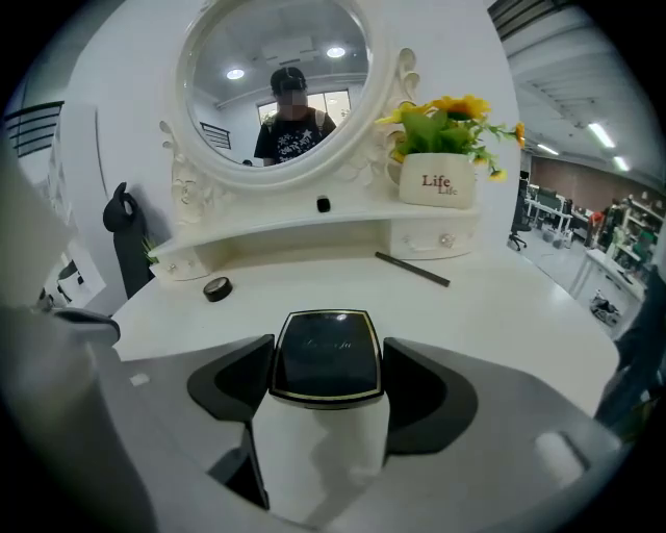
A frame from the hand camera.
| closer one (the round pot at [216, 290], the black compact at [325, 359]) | The black compact |
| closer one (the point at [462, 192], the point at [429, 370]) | The point at [429, 370] |
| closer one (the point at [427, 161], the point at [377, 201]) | The point at [427, 161] |
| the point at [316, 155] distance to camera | 10.3 inches |
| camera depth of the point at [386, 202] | 10.3 inches |
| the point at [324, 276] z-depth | 9.7 inches |
